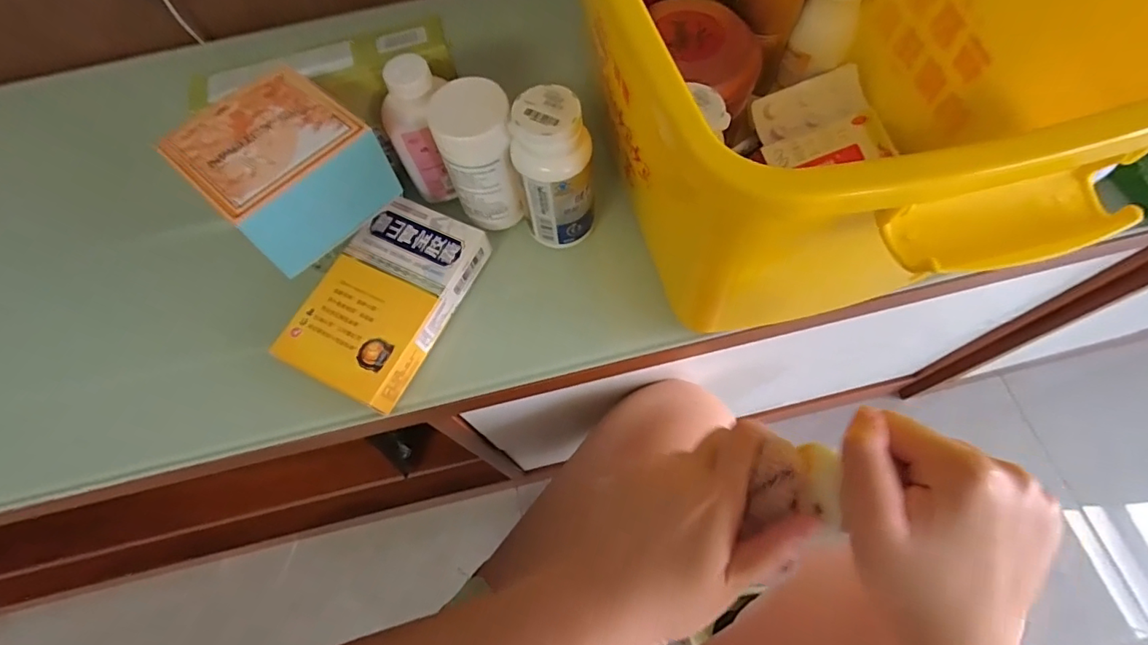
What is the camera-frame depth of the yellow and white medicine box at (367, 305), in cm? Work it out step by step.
Edge pixels: (437, 212), (328, 385)
Actual span across the view ≈ 13.8 cm
Span in the image = √((437 - 328)² + (385 - 212)²) = 204 px
Focal length ≈ 510 px
Distance from the camera = focal length · actual span / span in the image = 510 · 13.8 / 204 = 34.5 cm
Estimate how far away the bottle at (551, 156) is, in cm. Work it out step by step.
Edge pixels: (548, 84), (556, 248)
Actual span across the view ≈ 10.4 cm
Span in the image = √((556 - 548)² + (248 - 84)²) = 164 px
Distance from the camera = focal length · actual span / span in the image = 510 · 10.4 / 164 = 32.3 cm
